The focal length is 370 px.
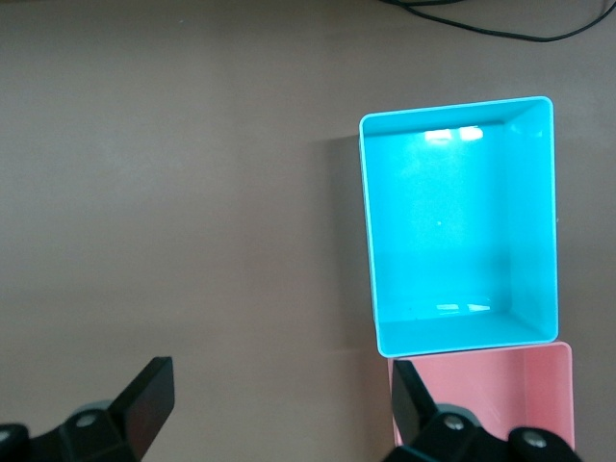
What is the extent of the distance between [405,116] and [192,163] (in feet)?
1.057

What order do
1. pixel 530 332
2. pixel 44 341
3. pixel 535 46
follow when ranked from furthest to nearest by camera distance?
pixel 44 341 → pixel 535 46 → pixel 530 332

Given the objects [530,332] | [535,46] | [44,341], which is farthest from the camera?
[44,341]

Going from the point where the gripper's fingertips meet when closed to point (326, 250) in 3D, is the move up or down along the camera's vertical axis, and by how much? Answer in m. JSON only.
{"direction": "up", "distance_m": 0.032}

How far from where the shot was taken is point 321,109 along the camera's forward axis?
56.2 cm

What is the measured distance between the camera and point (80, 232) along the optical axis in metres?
0.586

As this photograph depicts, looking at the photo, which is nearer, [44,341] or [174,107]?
[174,107]

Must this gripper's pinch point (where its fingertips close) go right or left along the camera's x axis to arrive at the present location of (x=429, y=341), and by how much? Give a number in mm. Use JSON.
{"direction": "right", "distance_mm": 177}

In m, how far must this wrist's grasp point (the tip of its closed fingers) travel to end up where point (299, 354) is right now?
0.456

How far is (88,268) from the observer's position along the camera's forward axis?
0.591 metres

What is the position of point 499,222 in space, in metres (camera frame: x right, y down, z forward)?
(0.291, -0.015, 0.572)

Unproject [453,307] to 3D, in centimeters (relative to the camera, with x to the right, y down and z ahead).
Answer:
(22.7, 11.8, 58.7)

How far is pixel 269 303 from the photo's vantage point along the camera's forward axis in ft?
1.942

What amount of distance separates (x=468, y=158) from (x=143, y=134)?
1.633 feet

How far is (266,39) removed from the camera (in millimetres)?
553

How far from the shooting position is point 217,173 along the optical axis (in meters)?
0.574

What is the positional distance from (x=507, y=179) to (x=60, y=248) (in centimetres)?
70.8

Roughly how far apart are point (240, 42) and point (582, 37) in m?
0.505

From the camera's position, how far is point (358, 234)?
0.579 m

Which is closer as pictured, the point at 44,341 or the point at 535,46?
the point at 535,46

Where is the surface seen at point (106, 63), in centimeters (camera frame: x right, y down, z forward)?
(-31.0, -25.8, 56.1)

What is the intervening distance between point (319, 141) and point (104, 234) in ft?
1.205

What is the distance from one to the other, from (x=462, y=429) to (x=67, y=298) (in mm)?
659

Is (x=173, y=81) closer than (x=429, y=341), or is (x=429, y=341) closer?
(x=429, y=341)

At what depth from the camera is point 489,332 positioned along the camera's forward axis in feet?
1.722

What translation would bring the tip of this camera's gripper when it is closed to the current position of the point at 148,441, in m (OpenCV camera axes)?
(-0.045, 0.012, -0.037)

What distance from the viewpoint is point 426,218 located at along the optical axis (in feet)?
1.884
